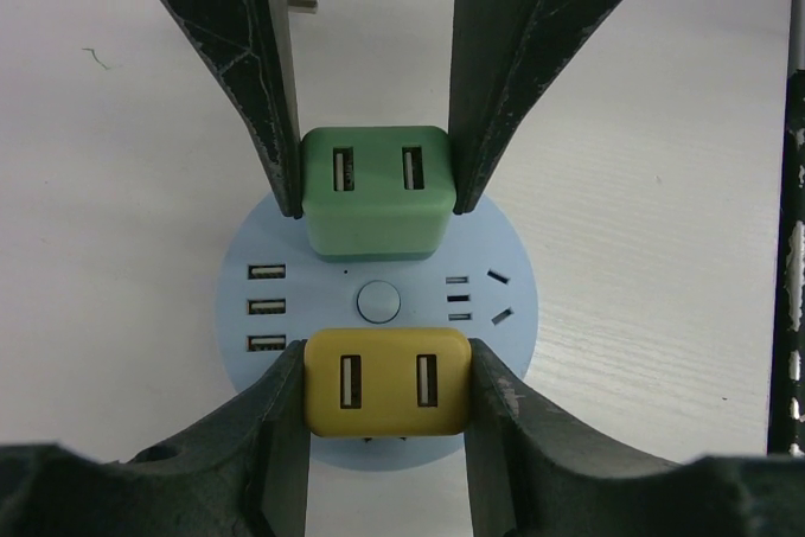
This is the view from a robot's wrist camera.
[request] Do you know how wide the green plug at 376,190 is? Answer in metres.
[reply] 0.039 m
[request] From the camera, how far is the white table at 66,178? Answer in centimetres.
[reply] 21.4 cm
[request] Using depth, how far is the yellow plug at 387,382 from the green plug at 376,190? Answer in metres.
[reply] 0.050 m
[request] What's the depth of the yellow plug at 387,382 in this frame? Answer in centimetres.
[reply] 10.7 cm
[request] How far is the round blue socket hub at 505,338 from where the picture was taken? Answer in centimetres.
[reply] 17.3 cm
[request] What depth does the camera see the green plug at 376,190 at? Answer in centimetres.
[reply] 13.0 cm
